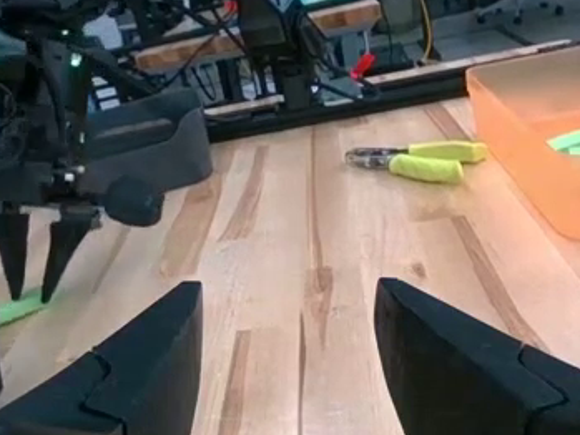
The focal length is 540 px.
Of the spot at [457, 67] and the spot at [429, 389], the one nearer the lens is the spot at [429, 389].
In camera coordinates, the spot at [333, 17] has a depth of 160.9 cm.
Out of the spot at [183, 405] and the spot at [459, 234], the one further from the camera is the spot at [459, 234].
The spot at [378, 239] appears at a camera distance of 43.6 cm.
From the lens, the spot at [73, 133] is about 41.2 cm away.
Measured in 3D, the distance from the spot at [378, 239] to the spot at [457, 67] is 43.3 cm.
